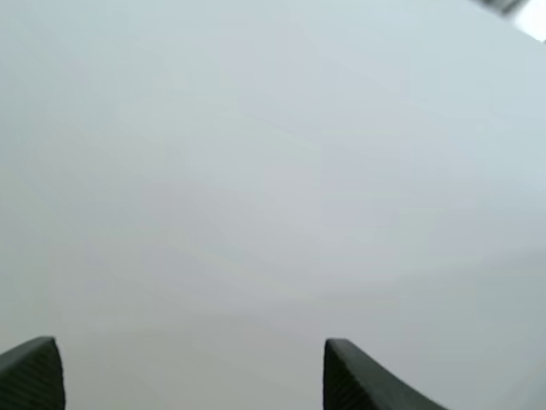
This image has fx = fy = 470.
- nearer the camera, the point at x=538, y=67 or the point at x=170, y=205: point at x=170, y=205
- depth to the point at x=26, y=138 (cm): 38
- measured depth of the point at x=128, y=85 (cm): 42
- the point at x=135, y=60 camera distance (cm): 43
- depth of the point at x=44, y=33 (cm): 41
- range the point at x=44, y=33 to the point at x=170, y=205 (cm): 19
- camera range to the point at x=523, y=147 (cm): 54
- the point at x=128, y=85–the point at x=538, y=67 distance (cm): 47
